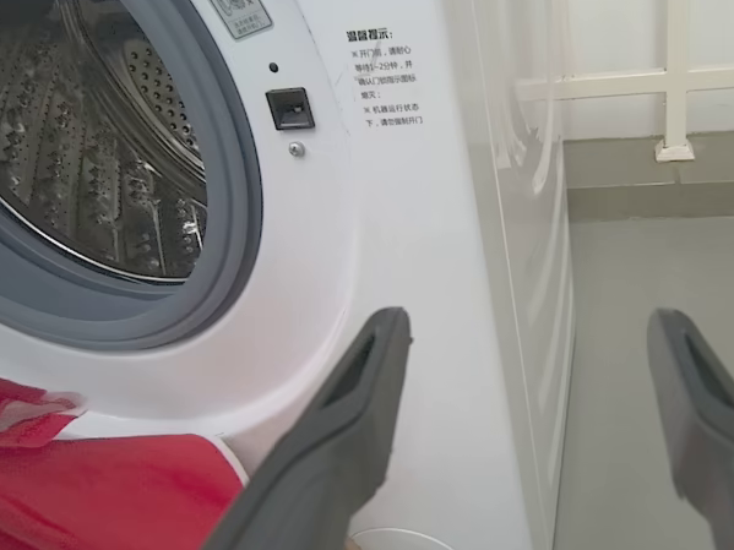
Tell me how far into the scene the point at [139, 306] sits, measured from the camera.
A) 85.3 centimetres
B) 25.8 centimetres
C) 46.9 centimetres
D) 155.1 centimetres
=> C
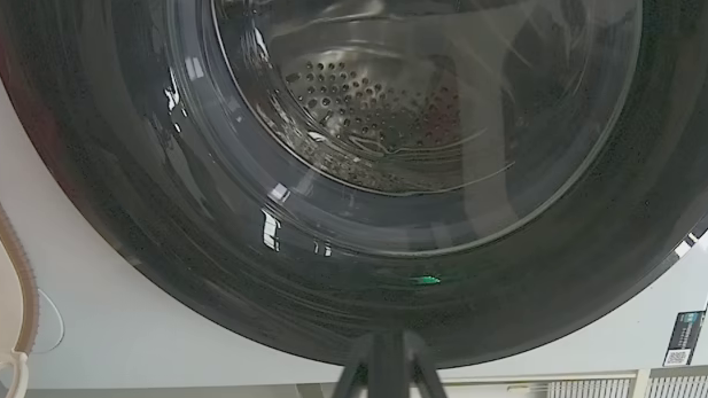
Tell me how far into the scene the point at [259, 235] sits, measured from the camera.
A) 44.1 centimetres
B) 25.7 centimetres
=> A
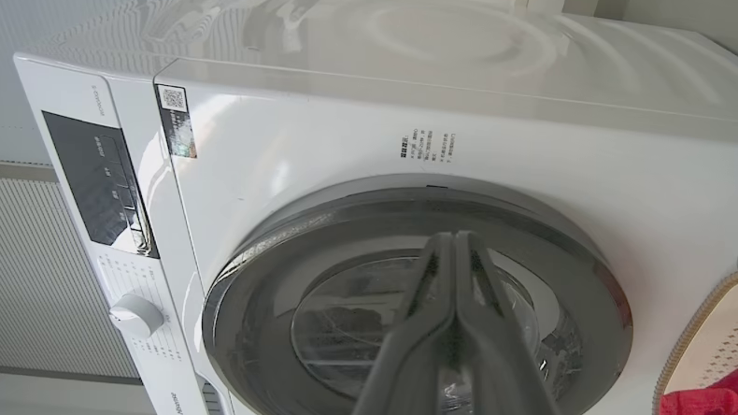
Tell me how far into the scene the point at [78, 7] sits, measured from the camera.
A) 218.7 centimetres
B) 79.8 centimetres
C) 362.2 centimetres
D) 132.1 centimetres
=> D
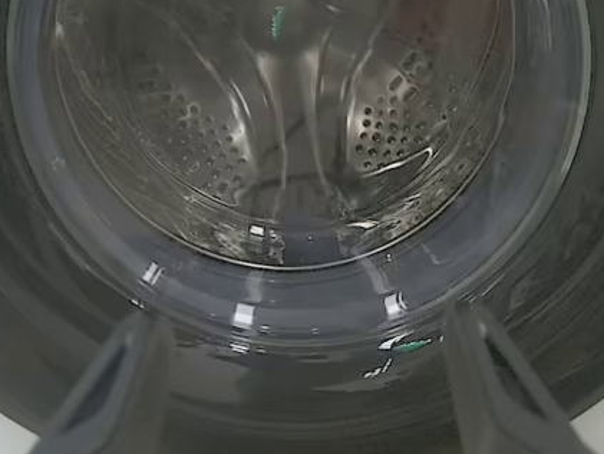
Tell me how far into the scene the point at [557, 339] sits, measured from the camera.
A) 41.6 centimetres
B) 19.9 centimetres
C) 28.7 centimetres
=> A
